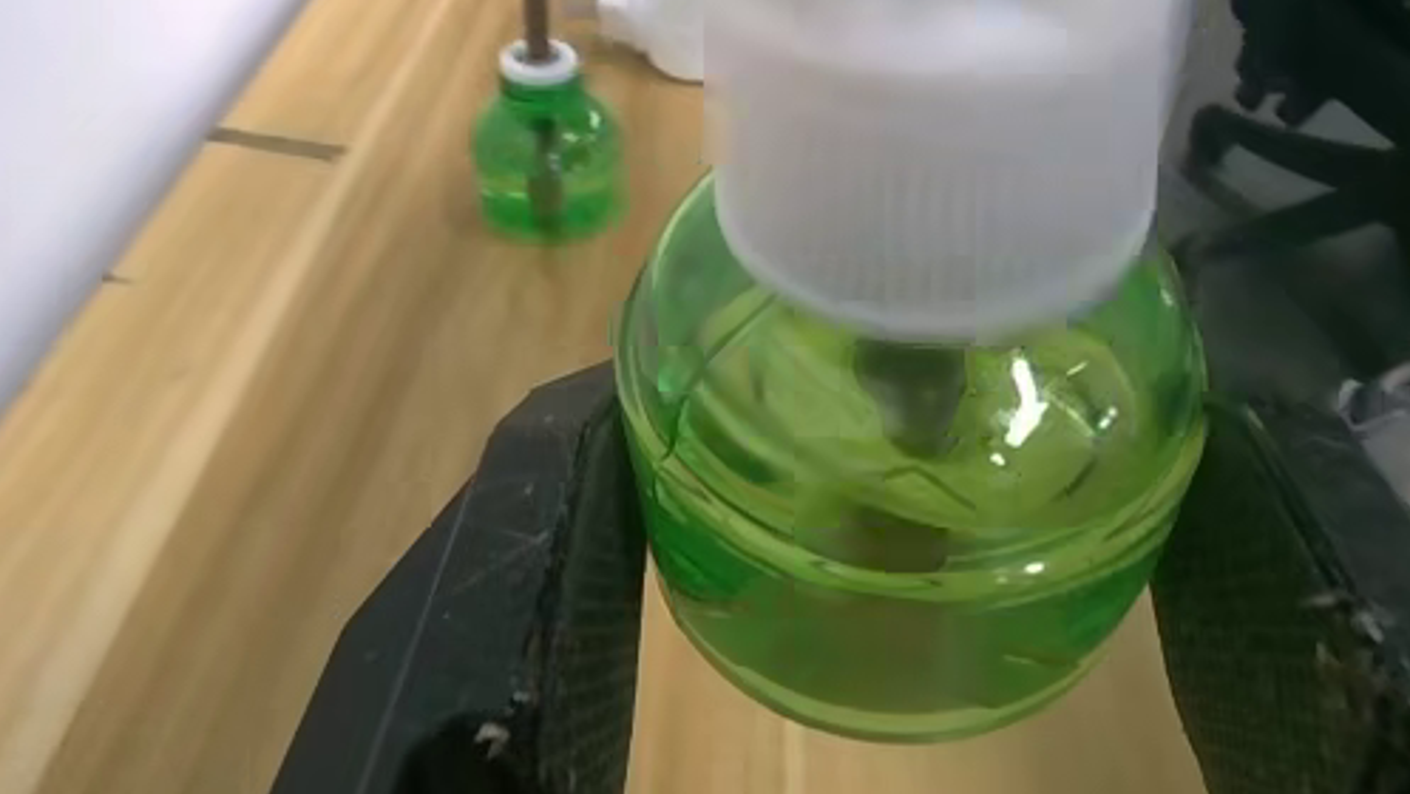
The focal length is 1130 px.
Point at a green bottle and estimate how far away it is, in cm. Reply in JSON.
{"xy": [546, 137], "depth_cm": 30.5}
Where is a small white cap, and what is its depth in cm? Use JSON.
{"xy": [557, 72], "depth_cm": 30.1}
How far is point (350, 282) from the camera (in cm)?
32.1
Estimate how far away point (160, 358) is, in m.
0.293
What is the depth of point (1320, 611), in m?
0.064
